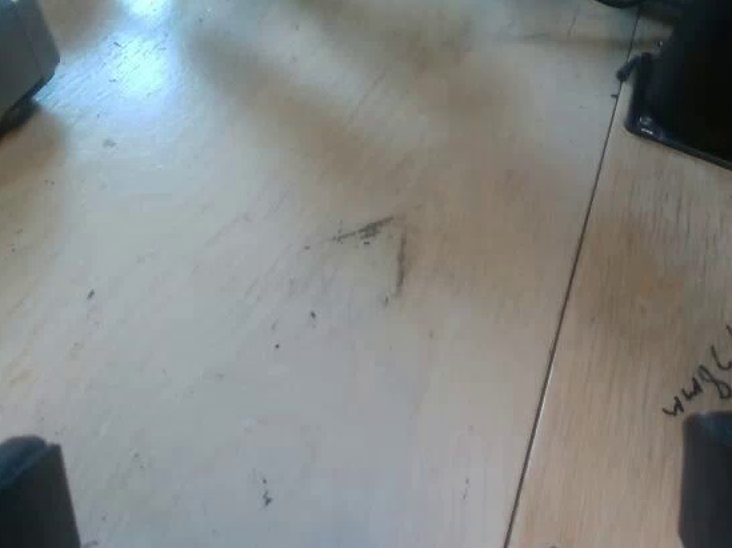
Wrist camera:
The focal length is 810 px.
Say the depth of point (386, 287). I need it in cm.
33.5 cm
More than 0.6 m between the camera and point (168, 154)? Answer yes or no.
no
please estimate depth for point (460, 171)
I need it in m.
0.392 m
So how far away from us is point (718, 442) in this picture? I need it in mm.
110 mm
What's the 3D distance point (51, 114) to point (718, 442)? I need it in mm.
328 mm
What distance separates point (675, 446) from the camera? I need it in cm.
31.1 cm
